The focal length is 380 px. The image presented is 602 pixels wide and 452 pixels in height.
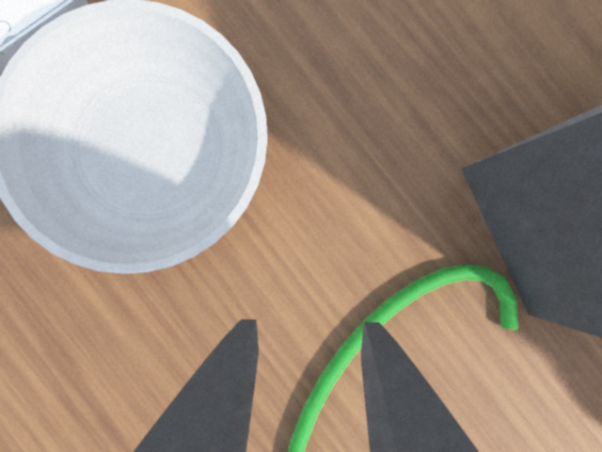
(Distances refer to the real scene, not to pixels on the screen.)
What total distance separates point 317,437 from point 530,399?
0.084 m

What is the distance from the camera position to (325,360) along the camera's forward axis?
5.67 inches

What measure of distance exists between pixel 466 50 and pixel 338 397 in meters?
0.145

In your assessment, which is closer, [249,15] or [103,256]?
[103,256]

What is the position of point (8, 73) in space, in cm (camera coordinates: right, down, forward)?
(-9.4, -4.9, 12.2)

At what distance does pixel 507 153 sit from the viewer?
11.8cm

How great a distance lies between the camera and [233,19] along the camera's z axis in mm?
147

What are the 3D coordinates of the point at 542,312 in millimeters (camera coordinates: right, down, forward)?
(88, 31, 138)

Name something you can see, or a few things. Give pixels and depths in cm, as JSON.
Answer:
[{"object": "bowl", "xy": [129, 136], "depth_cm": 14.0}]

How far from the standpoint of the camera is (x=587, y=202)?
97 mm

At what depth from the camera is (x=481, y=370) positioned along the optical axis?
146 millimetres

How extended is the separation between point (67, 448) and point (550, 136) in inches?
7.45

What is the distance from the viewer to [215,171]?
0.140m

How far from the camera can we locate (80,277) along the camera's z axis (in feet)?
0.464

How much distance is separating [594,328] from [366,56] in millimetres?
122

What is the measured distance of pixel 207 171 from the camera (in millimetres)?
140
